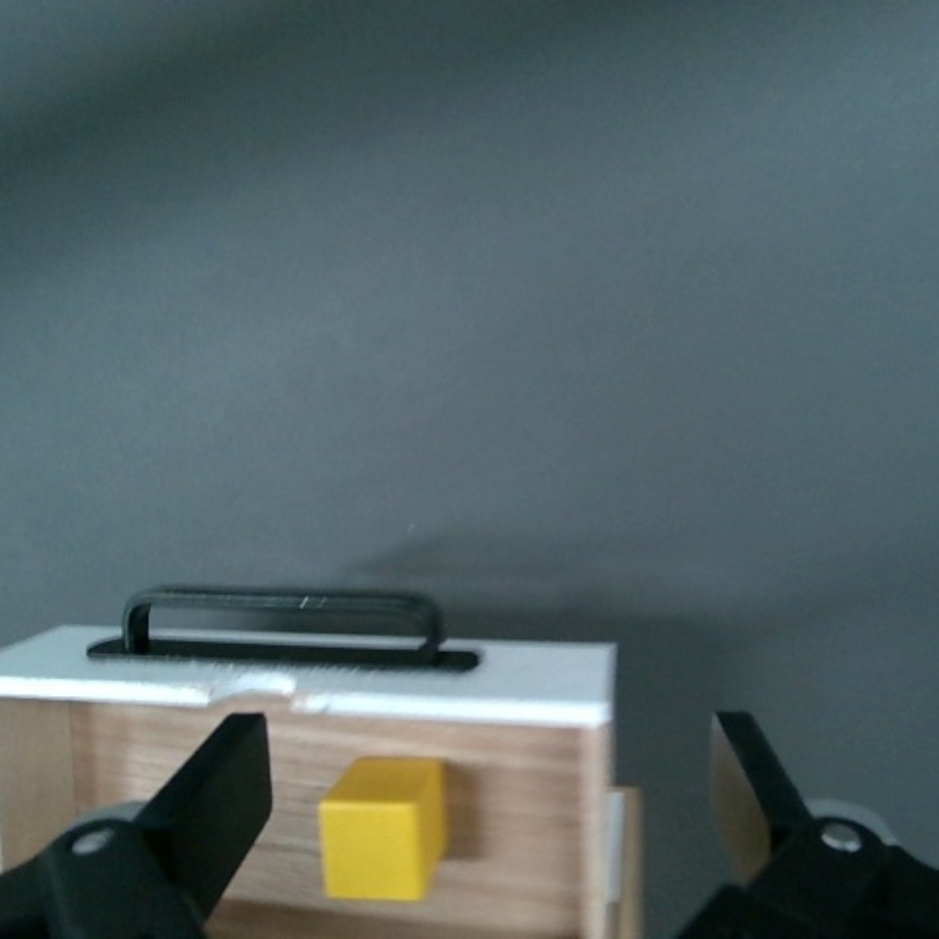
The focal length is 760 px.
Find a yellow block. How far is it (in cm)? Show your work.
Pixel: (384, 812)
Edges: (383, 758), (383, 898)
Apparent span = 898 - 758 = 140 px
True span ~ 6.6 cm
Depth = focal length * true span / apparent span = 760 * 6.6 / 140 = 35.8 cm
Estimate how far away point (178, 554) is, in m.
0.53
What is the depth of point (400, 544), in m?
0.51
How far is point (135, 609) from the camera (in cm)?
38.0
